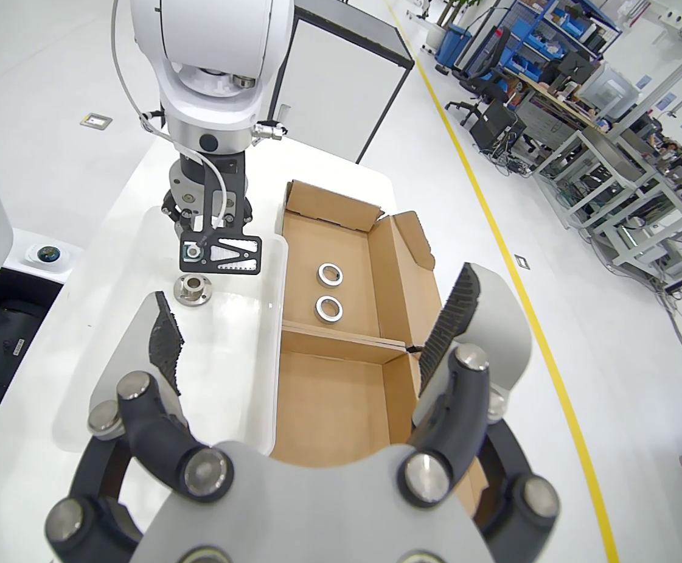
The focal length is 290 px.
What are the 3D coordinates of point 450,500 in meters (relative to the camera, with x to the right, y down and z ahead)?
(0.021, 0.043, 0.059)

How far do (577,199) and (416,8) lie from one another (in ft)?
16.110

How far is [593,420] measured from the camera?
5.616ft

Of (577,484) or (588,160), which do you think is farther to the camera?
(588,160)

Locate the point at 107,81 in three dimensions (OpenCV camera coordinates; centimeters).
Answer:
(-142.7, -122.1, 158.9)

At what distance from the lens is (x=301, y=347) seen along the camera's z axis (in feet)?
1.458

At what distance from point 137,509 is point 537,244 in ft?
10.242

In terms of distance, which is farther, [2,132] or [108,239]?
[2,132]

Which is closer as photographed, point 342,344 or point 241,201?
point 241,201

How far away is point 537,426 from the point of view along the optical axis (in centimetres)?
152.7

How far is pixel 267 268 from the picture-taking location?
1.603ft

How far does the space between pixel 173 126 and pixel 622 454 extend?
2.514m

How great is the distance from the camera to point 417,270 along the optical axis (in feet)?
2.562

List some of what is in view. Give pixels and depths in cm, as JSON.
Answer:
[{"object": "cardboard box", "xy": [334, 402], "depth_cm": 44.2}, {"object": "metal flanged hub", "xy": [190, 288], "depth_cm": 41.2}]

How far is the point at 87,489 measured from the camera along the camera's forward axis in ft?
0.203

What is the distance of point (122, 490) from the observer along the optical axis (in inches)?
11.31

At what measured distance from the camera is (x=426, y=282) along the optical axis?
2.552ft

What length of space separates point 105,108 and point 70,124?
236mm
